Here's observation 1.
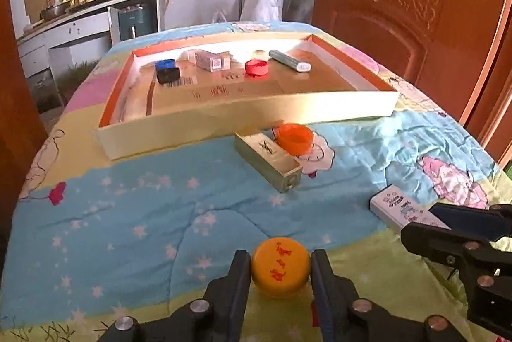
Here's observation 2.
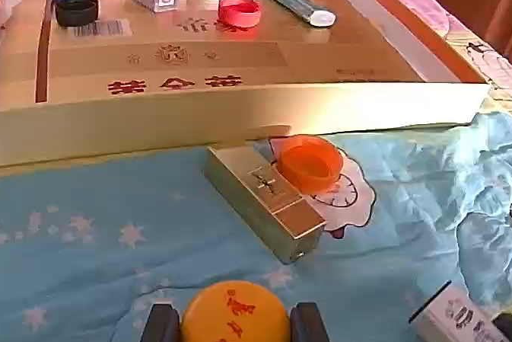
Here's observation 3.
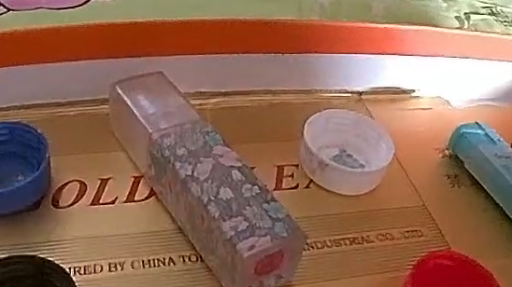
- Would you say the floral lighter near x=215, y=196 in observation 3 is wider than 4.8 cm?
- no
